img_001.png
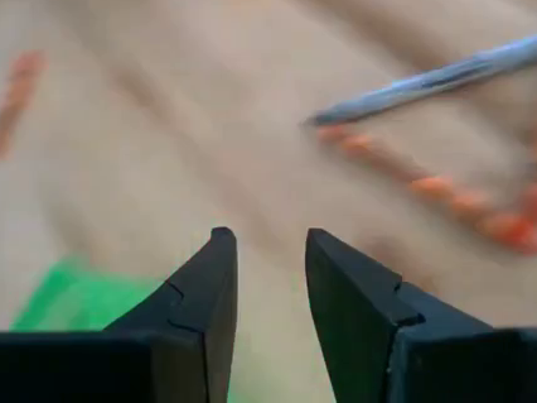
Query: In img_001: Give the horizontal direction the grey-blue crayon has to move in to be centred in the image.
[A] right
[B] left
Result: B
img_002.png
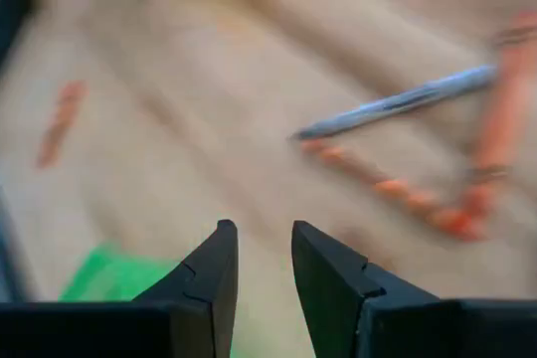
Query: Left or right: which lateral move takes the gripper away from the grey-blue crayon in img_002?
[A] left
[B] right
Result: A
